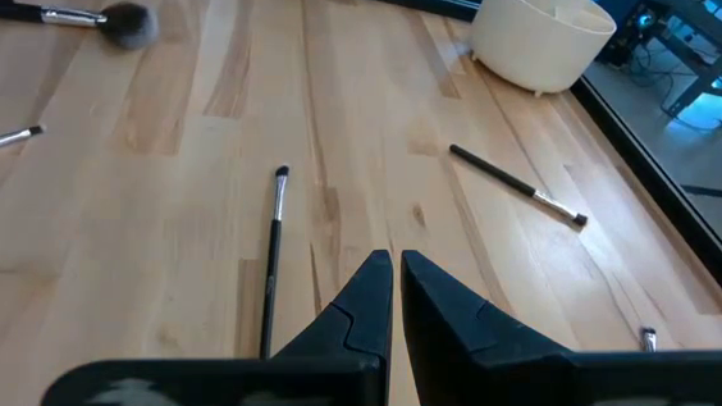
[request] point (659, 114) further than 1.6 metres from cam
Write 1 for yes and 0 for no.
[reply] 1
[request] Of point (173, 210) and point (50, 378), which is a longer way from the camera?
[reply] point (173, 210)
[request] Let me know how far beyond point (110, 309) point (699, 183) sits along the viewing direction. Report lengths in meters.
[reply] 2.042 metres
